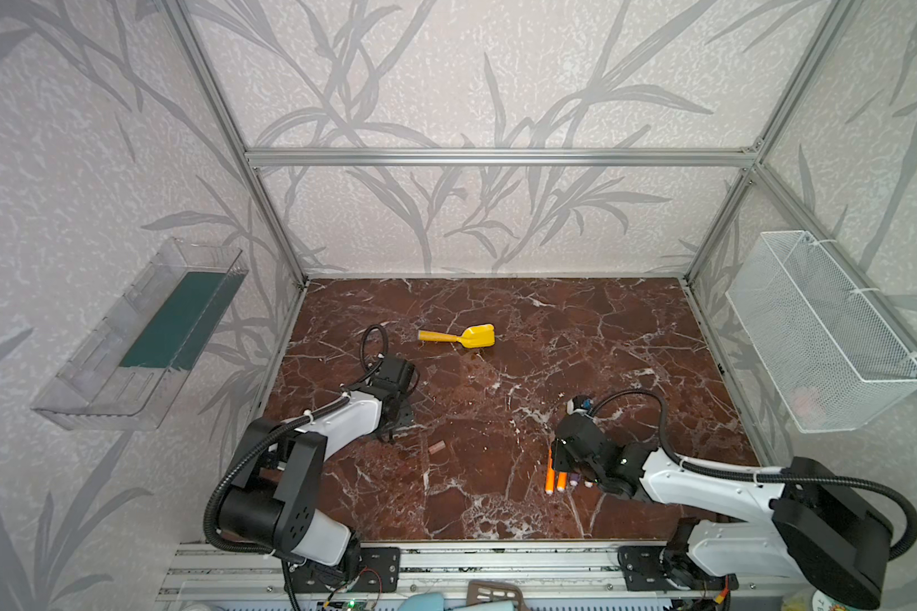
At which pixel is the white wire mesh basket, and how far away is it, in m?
(844, 366), 0.622 m
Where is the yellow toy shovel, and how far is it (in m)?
(478, 335), 1.102 m
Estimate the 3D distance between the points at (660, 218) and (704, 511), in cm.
81.4
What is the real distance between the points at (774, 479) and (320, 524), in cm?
57.6
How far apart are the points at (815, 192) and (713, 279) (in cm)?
38.5
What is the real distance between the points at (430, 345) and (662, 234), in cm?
73.0
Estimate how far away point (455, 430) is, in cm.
93.0
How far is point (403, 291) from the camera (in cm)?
121.1
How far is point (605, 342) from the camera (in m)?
1.09
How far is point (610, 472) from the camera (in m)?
0.64
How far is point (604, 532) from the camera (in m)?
0.80
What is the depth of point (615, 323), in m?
1.13
